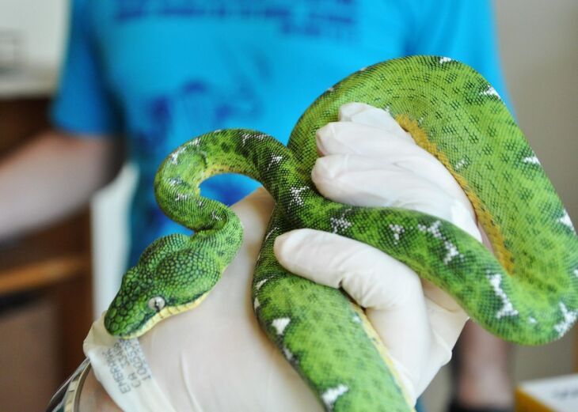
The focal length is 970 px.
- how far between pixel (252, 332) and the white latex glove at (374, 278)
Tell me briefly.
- Looks like 5.5 centimetres.
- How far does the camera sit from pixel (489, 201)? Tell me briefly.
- 43.3 centimetres, roughly.
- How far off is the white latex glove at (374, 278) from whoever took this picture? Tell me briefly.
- I'd say 39.1 centimetres.
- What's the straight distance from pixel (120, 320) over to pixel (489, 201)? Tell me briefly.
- Approximately 16.9 centimetres.
